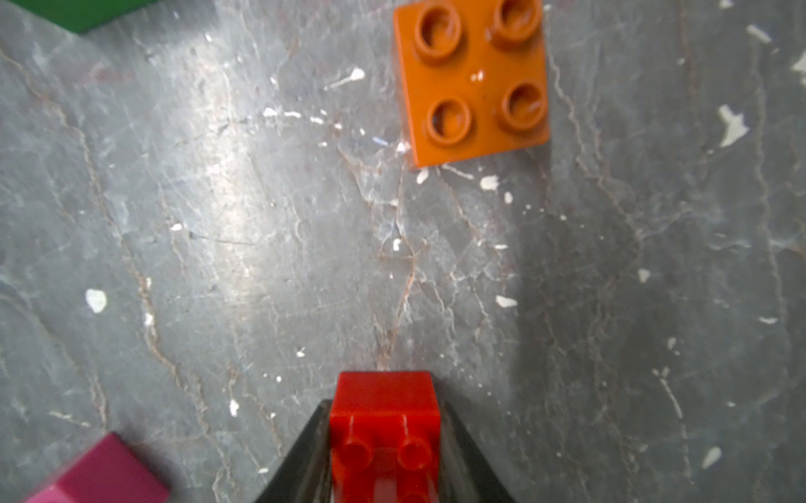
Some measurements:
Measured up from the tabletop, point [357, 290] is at 0 centimeters.
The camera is 9 centimeters above the tabletop.
